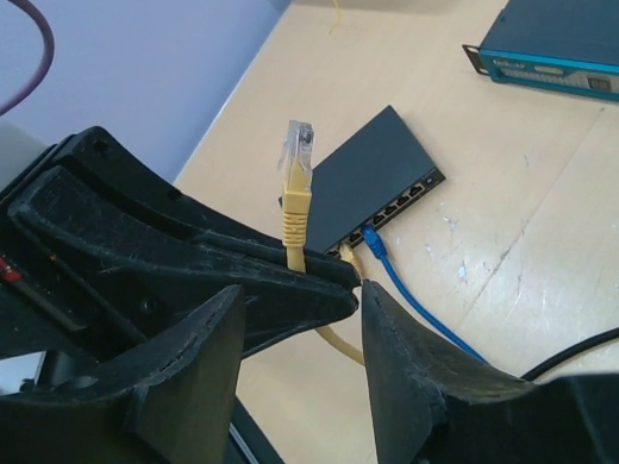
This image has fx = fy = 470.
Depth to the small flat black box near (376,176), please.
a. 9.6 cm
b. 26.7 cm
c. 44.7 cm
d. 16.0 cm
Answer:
c
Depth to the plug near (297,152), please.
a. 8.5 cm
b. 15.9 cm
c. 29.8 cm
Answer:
b
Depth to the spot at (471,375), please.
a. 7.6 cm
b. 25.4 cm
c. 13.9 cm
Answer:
a
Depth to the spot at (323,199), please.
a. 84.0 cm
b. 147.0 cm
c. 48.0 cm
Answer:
c
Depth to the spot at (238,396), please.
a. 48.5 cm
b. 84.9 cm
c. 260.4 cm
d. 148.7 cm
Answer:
a
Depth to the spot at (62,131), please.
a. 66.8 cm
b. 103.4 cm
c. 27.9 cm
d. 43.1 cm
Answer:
a
